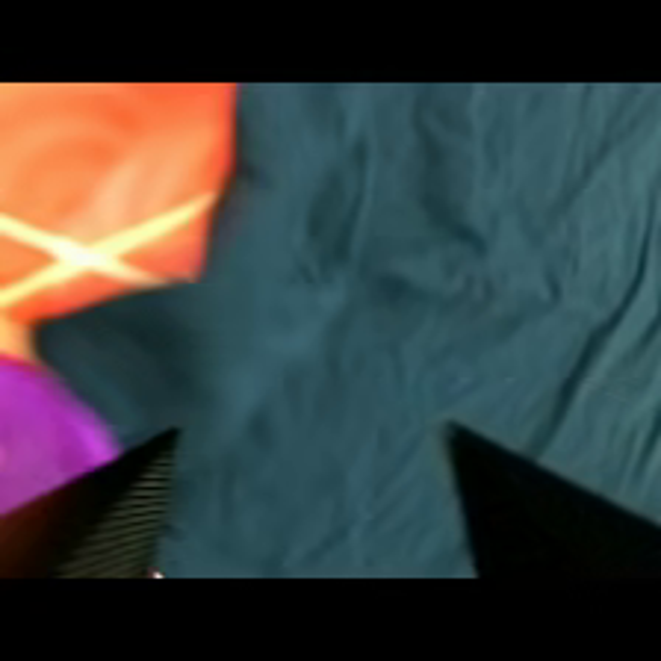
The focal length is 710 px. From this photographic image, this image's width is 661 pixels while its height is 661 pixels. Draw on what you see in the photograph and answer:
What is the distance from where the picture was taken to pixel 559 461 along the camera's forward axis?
463 mm

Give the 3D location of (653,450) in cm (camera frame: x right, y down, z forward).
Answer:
(25.8, 8.0, 52.9)

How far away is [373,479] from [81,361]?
0.170 meters

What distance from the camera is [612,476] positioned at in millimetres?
503

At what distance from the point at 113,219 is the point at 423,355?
0.591ft

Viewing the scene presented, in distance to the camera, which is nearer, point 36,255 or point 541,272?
point 36,255

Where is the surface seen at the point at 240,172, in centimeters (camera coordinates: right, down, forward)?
(-2.8, -7.1, 29.4)

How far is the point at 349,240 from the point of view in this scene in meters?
0.332

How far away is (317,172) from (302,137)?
1.7 cm

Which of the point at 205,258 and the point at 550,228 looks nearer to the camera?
the point at 205,258

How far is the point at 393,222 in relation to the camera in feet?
1.129

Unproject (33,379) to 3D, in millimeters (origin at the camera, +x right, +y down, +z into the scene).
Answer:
(-102, 14, 263)

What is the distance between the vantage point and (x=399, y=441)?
0.377m

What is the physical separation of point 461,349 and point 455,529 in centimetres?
10.9

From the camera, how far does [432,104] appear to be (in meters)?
0.346

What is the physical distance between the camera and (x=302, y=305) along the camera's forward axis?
324mm

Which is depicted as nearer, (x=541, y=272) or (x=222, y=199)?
(x=222, y=199)

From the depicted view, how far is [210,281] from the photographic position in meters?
0.296

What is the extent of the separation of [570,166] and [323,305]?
18.8 centimetres

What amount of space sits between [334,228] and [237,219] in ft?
0.167

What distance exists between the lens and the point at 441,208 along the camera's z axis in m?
0.361
